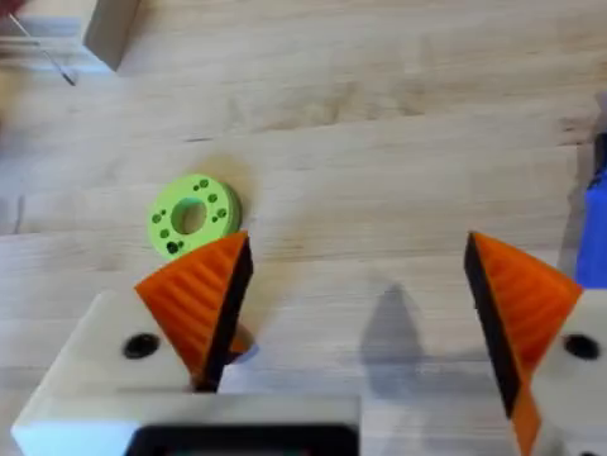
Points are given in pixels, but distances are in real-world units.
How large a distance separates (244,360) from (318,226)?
0.449 ft

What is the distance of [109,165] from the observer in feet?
1.724

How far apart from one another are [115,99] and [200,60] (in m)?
0.109

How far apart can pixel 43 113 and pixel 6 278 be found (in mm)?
195

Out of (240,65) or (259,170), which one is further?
(240,65)

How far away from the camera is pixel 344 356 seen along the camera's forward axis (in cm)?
39.5

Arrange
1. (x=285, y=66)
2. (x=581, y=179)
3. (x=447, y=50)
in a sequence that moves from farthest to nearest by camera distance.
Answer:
(x=285, y=66)
(x=447, y=50)
(x=581, y=179)

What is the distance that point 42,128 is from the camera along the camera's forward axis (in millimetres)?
571

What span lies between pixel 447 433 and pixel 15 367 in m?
0.420

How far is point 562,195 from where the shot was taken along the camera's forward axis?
0.372 metres

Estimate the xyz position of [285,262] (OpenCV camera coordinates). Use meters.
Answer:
(-0.016, 0.032, 0.433)

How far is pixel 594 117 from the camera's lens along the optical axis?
38.0 centimetres

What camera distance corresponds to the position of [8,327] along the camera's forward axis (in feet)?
1.668

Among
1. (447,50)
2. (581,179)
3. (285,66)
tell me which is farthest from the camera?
(285,66)

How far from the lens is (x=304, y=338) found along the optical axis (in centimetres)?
40.9

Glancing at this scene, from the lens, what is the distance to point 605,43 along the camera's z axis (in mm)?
393

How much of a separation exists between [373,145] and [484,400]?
9.56 inches

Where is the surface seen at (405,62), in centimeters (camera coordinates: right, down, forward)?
(10.1, -16.4, 44.9)

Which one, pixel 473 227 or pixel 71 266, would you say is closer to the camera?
pixel 473 227

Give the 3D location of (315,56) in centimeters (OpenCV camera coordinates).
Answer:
(1.3, -18.0, 48.3)

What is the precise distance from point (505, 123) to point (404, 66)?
115 millimetres

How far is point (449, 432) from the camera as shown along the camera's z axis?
1.163 ft

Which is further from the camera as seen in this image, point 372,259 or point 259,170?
point 259,170
